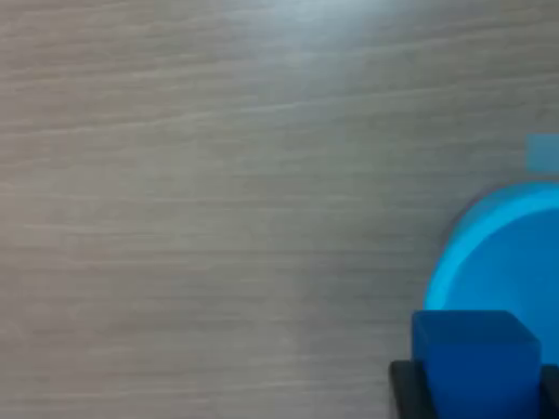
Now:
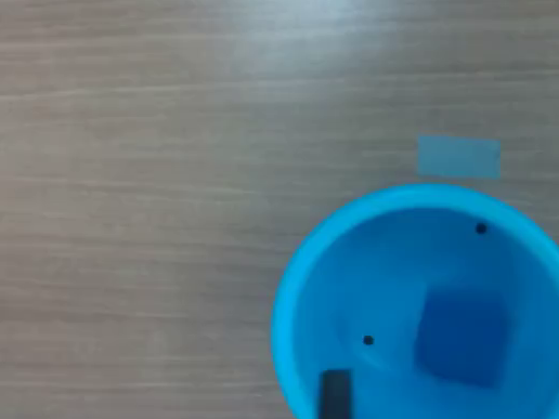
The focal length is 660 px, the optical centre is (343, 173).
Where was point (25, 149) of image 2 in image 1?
[152, 172]
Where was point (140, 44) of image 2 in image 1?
[255, 67]
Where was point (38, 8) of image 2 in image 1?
[156, 39]
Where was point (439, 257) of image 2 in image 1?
[554, 250]
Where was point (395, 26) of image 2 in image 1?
[500, 33]
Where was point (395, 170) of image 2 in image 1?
[506, 170]
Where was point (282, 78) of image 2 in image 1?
[391, 89]
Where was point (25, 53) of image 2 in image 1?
[146, 82]
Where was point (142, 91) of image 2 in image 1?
[259, 111]
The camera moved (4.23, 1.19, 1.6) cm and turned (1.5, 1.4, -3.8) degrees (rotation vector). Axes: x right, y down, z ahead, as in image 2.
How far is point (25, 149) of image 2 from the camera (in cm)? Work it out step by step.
In image 1: (152, 172)
Lens distortion: small
Without the rotation = (152, 172) rotated by (-1.5, -1.4, 3.8) degrees = (134, 176)
Shift in x = 134 - 25 = 109 px
Pixels from centre = 134 - 343 = -209 px
Depth = (focal length * move right - pixels from centre * move ahead) / shift = (660 * 4.23 - (-209) * 1.6) / 109 = (2791.8 - (-334.4)) / 109 = 3126.2 / 109 = 28.7 cm
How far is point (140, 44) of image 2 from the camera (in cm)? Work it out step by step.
In image 1: (255, 67)
Lens distortion: small
Without the rotation = (255, 67) rotated by (-1.5, -1.4, 3.8) degrees = (246, 78)
Shift in x = 246 - 140 = 106 px
Pixels from centre = 246 - 343 = -97 px
Depth = (focal length * move right - pixels from centre * move ahead) / shift = (660 * 4.23 - (-97) * 1.6) / 106 = (2791.8 - (-155.2)) / 106 = 2947 / 106 = 27.8 cm
